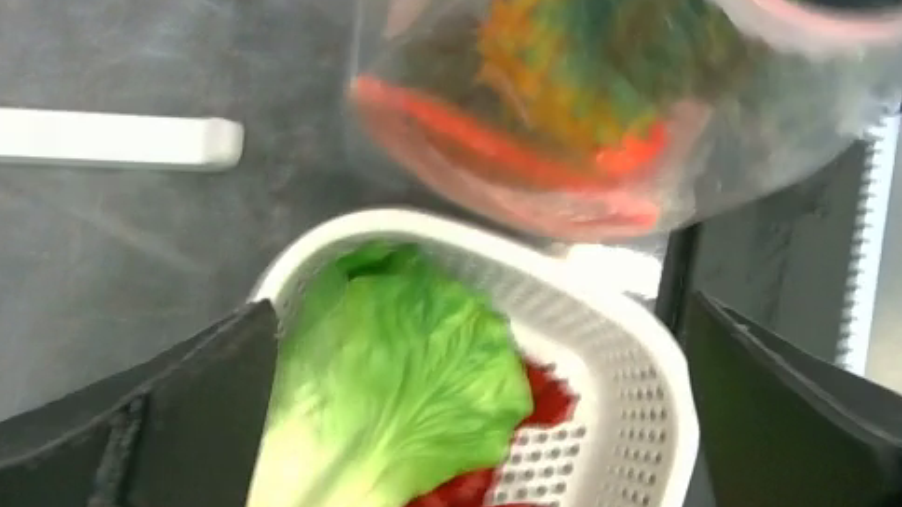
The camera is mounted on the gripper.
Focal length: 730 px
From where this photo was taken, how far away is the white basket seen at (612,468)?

43.6 cm

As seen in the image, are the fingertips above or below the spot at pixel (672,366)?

above

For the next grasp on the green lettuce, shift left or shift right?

left

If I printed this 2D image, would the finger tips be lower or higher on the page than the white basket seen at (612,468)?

higher

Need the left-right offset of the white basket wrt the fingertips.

7.6 cm right

